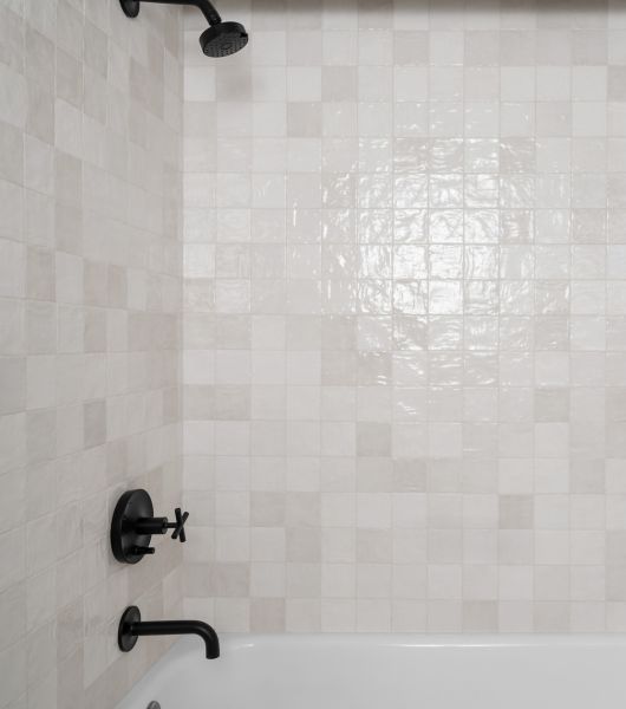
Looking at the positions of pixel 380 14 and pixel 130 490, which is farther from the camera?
pixel 380 14

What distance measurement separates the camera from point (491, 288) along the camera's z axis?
5.89ft

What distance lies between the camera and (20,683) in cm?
110

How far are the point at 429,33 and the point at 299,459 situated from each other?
1209 mm

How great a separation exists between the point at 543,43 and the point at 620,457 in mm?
1138

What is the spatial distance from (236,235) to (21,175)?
77cm

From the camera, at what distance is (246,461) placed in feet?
6.02

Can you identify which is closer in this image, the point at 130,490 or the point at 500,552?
the point at 130,490

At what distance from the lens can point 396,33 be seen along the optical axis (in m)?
1.81

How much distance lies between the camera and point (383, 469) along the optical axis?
1.81 meters

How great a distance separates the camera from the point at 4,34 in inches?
41.5

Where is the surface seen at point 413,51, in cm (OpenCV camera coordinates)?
(27, -82, 181)

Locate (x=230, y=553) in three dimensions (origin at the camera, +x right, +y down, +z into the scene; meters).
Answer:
(-0.23, 0.55, 1.83)

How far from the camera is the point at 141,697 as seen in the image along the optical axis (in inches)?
59.3

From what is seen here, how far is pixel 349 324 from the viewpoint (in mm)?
1812

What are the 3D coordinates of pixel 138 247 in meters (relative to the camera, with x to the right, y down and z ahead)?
(-0.41, -0.25, 1.57)

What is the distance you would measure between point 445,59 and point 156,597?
1601 mm

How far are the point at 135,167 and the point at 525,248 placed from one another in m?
1.03

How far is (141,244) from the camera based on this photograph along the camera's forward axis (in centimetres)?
158

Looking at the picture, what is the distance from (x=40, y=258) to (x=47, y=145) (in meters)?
0.21

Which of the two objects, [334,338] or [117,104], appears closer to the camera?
[117,104]
